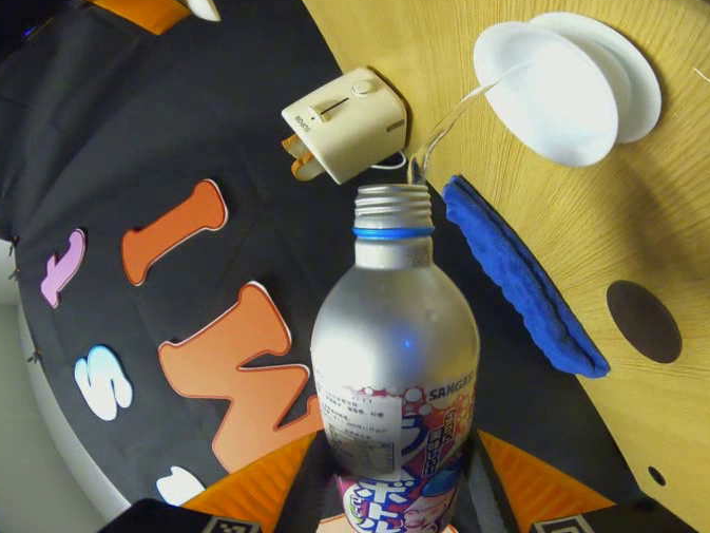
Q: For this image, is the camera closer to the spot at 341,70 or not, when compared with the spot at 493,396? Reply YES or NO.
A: NO
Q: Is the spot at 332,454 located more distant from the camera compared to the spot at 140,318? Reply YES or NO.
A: NO
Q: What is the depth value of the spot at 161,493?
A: roughly 58.0 cm
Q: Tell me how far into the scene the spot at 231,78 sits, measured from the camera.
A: roughly 61.6 cm
